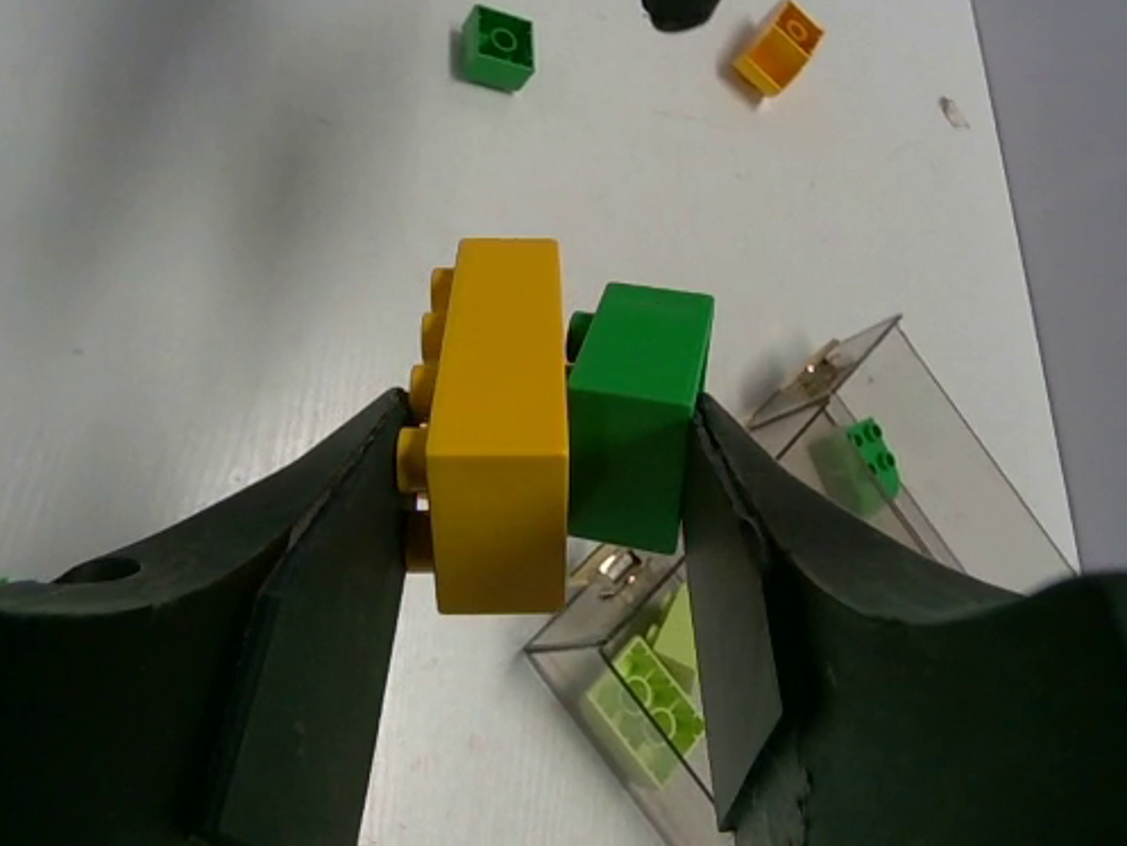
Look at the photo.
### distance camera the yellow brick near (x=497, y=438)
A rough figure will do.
12 cm or so.

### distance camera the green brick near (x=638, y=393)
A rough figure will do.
13 cm or so.

